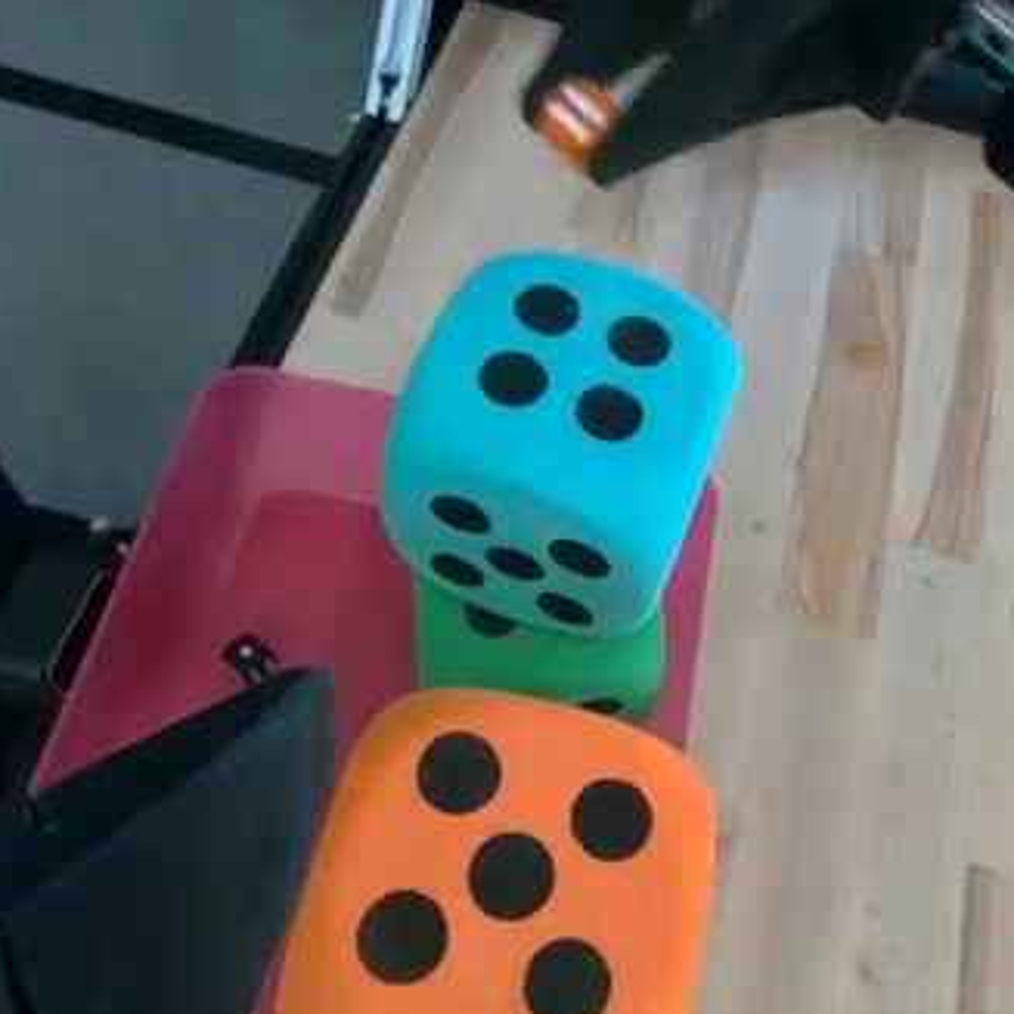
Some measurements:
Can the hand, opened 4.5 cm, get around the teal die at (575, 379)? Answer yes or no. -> No
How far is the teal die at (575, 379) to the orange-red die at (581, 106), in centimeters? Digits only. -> 7.1
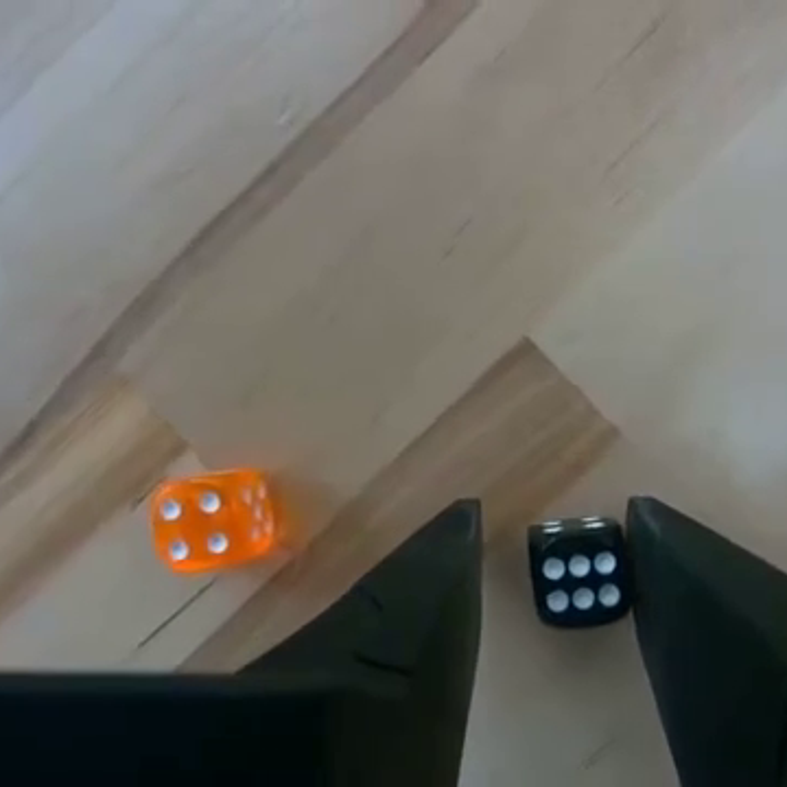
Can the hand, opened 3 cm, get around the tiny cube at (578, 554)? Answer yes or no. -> Yes
